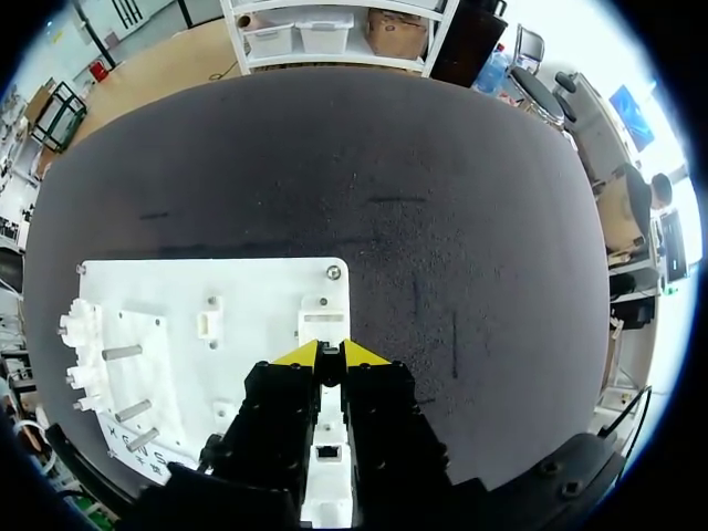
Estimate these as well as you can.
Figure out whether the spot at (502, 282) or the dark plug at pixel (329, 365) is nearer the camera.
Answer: the dark plug at pixel (329, 365)
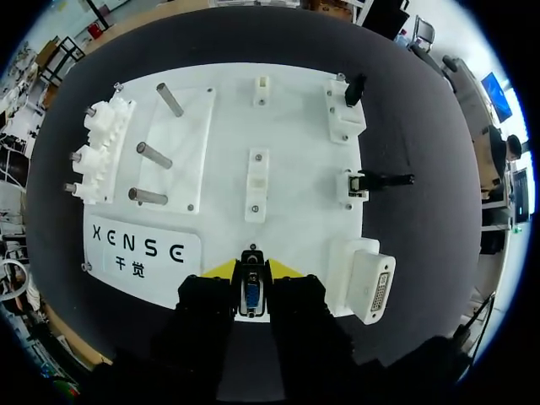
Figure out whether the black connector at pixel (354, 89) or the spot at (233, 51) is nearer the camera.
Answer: the black connector at pixel (354, 89)
